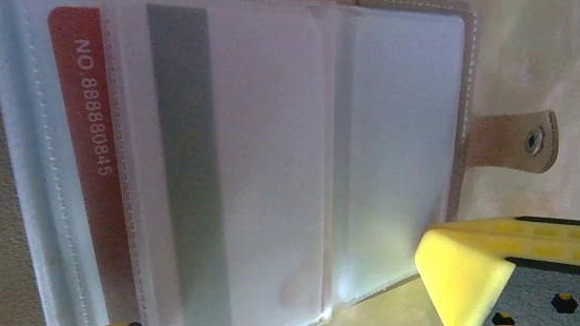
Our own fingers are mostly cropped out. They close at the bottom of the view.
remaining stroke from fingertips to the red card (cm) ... 1.3
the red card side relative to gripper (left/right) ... left
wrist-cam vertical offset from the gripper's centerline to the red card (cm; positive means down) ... -6.2
